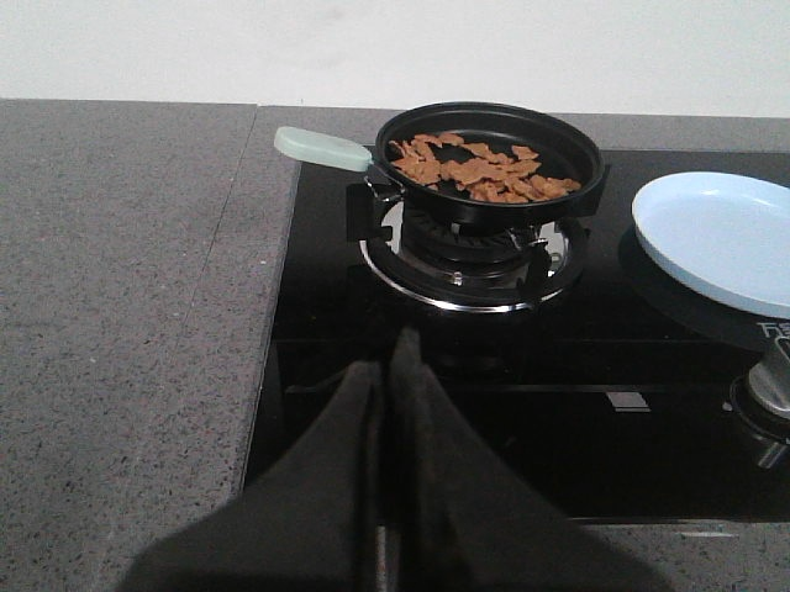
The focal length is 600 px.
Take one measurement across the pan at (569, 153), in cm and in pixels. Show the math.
Real size ≈ 22.0 cm
Edge pixels: (277, 130), (602, 186)
Apparent size = √((602 − 277)² + (186 − 130)²) = 330 px
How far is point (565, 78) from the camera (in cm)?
70.3
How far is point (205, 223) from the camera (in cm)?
51.6
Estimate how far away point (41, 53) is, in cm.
66.2
